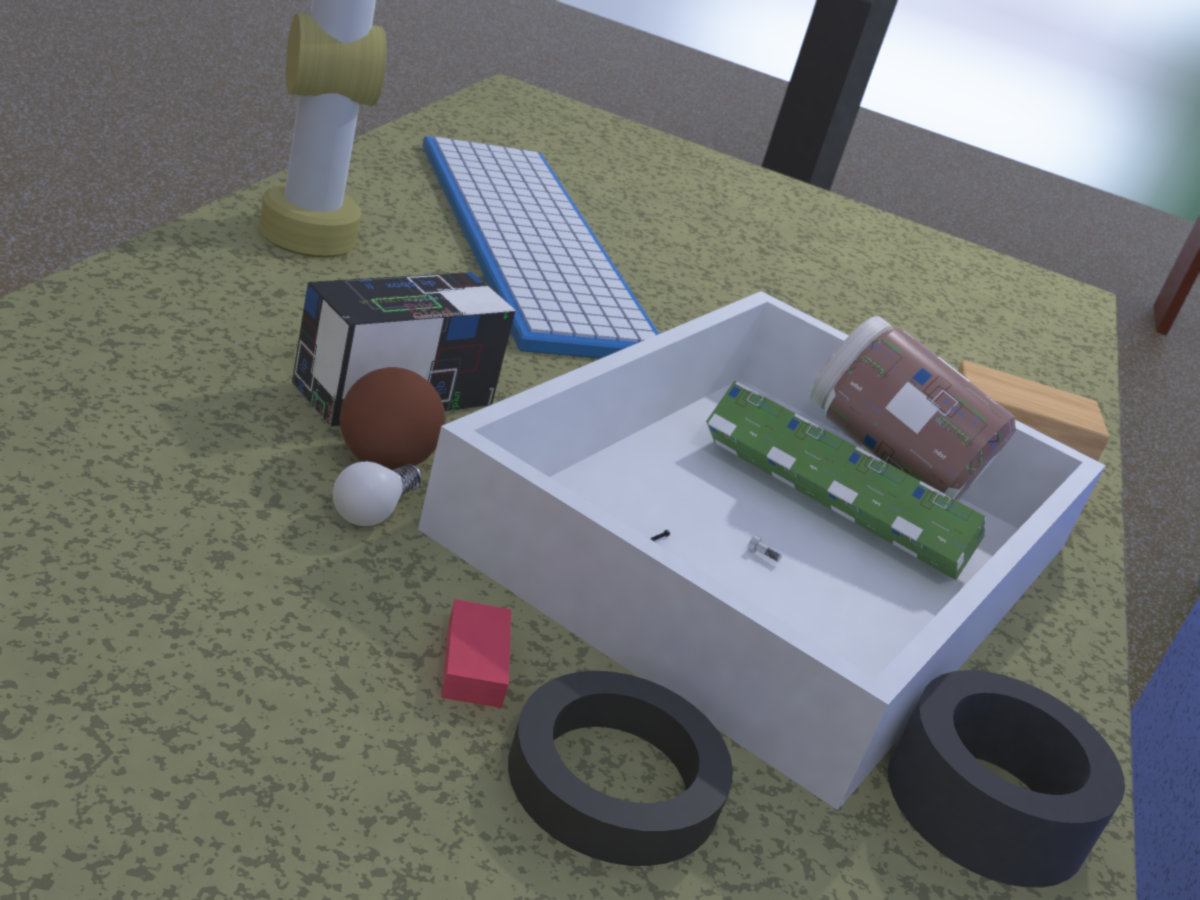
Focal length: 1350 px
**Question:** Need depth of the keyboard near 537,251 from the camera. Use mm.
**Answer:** 1207

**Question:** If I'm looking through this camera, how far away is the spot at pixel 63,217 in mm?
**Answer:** 2689

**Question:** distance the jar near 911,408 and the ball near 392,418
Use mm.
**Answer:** 357

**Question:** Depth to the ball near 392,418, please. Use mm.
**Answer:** 834

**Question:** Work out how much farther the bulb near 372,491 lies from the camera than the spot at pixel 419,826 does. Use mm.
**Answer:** 166

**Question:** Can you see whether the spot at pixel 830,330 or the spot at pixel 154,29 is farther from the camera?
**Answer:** spot at pixel 154,29

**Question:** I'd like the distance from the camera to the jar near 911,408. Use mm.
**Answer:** 933

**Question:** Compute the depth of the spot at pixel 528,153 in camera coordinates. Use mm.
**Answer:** 1428

